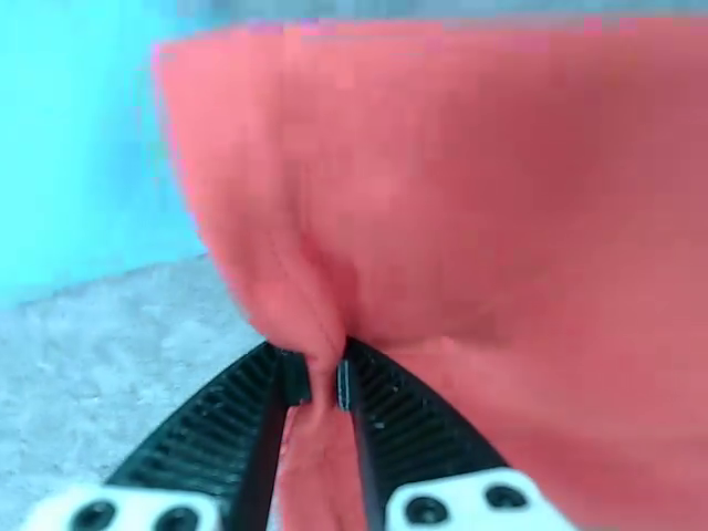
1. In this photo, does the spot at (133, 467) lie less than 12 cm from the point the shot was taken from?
yes
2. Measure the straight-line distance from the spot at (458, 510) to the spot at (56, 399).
They're about 0.121 m apart.
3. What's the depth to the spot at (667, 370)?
I'd say 0.128 m.
